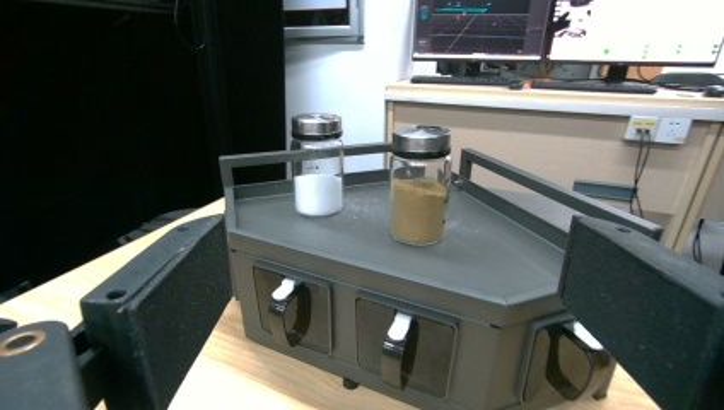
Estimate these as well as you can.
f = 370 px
What's the camera's distance to point (402, 33)? About 1.82 meters
I want to know how far point (673, 98) is from point (535, 130). About 0.45 meters
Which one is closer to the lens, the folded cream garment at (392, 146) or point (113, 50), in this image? Not in the image
Point to the dark grey angular rack. (478, 257)
